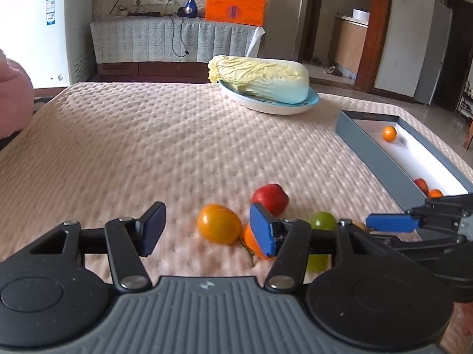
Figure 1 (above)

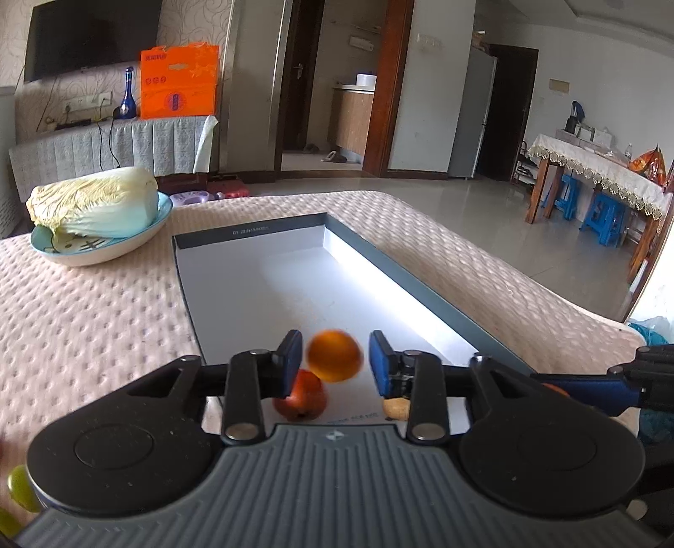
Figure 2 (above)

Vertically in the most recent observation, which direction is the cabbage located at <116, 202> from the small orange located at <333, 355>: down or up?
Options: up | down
up

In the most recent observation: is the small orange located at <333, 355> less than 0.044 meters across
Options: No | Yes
Yes

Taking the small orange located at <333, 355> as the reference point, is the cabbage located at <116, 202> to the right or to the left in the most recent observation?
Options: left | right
left

